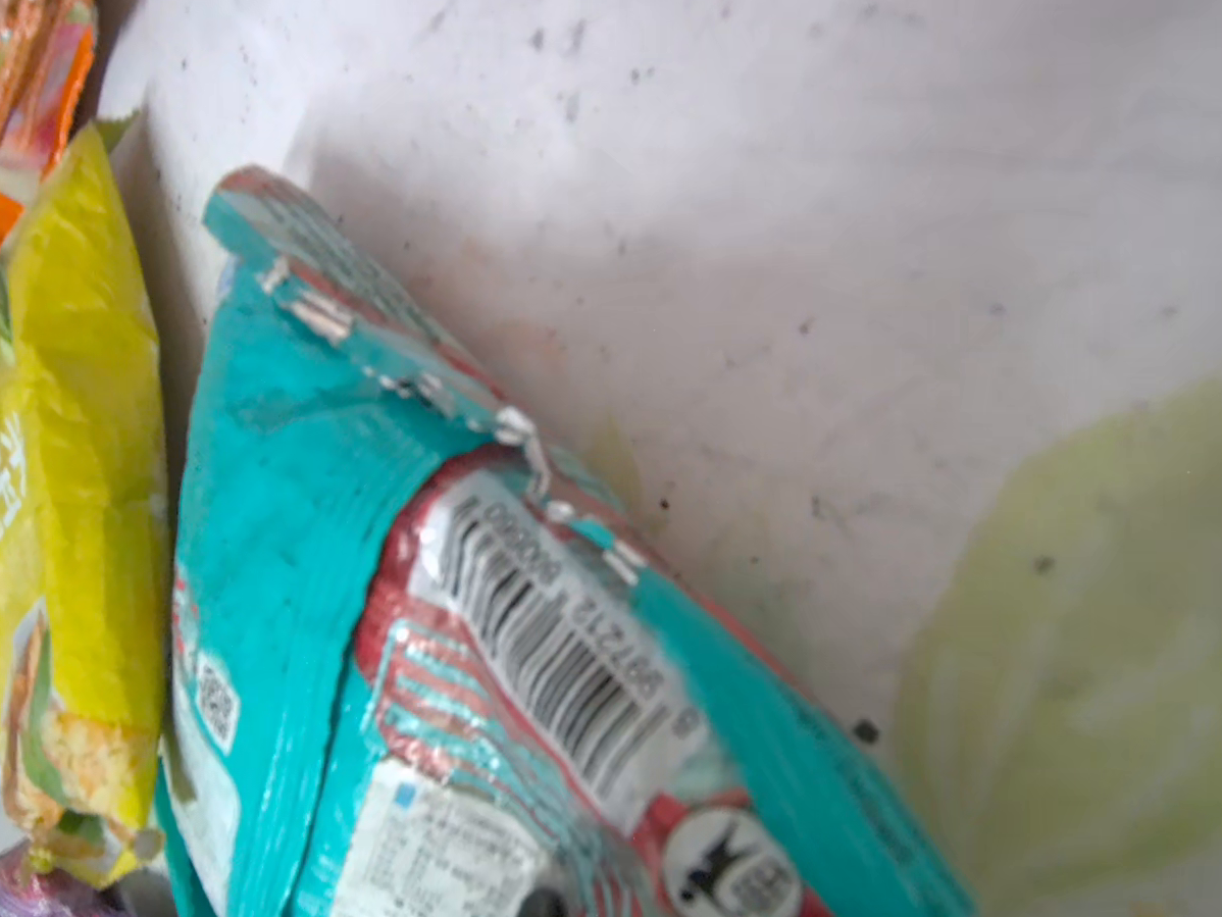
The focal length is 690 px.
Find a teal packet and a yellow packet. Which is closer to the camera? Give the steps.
Teal packet: pixel (473, 713), depth ≈ 7.9 cm
Yellow packet: pixel (52, 399), depth ≈ 13.0 cm
Comparison: 7.9 < 13.0
Answer: teal packet
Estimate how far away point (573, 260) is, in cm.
9.1
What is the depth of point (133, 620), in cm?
12.5
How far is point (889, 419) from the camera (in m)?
0.072
